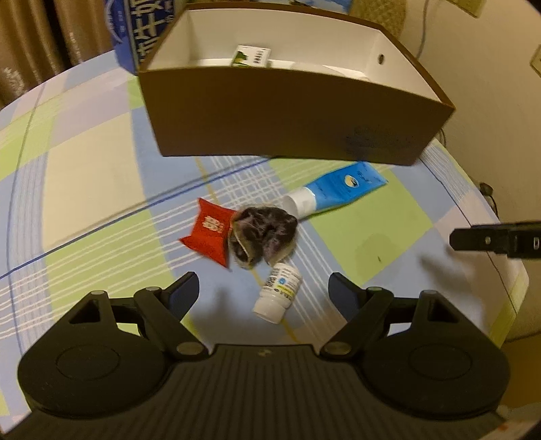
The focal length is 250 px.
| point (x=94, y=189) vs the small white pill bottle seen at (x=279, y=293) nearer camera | small white pill bottle seen at (x=279, y=293) |
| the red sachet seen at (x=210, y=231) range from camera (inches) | 8.5 |
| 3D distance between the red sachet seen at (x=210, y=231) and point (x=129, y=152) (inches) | 6.5 |
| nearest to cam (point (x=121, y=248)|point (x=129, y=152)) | point (x=121, y=248) |
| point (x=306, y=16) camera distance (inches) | 12.6 |
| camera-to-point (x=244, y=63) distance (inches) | 13.2 |
